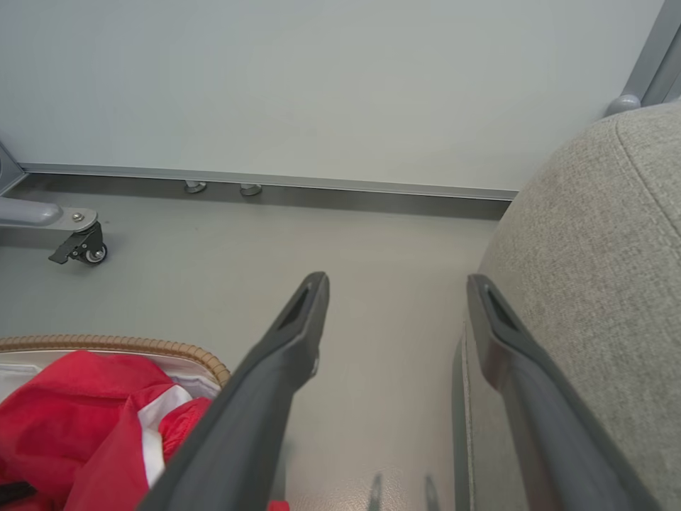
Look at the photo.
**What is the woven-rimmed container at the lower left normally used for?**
Holding and storing things

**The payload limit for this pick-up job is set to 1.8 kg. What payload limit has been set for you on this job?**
The payload limit is 1.8 kg.

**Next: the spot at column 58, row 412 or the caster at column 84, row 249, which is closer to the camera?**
the spot at column 58, row 412

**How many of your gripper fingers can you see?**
Two

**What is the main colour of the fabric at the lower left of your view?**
Red

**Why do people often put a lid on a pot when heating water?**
A lid keeps the heat in, so the water boils sooner.

